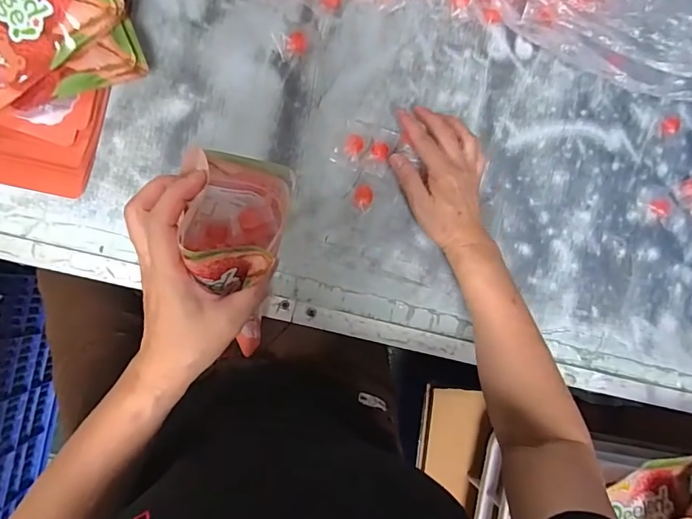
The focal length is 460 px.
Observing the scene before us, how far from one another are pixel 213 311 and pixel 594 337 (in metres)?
0.472

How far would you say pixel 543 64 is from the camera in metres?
0.580

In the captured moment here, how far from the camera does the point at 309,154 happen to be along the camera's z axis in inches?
20.74

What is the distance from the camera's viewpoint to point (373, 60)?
0.546 m

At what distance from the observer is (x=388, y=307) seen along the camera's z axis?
53.1 centimetres

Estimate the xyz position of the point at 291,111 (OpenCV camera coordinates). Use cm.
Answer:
(-6.2, -16.9, 52.6)

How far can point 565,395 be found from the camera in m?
0.431

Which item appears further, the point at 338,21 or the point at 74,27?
the point at 338,21

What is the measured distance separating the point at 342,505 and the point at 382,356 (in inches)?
9.49

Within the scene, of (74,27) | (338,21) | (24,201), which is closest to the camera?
(74,27)

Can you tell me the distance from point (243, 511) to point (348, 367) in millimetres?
226

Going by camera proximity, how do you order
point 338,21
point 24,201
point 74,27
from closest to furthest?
point 74,27 → point 24,201 → point 338,21

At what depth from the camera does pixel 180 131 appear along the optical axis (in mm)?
510

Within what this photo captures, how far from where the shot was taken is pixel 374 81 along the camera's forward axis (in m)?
0.545

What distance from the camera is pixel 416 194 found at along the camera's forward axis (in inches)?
19.00

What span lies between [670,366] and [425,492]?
1.246 ft

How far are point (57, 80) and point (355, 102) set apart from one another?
304mm

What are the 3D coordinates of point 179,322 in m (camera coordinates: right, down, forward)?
(-0.118, 0.045, 0.328)

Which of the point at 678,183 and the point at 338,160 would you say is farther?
the point at 678,183

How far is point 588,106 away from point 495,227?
20.3 centimetres

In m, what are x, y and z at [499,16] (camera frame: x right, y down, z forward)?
(0.183, -0.289, 0.550)

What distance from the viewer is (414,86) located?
54.8 centimetres
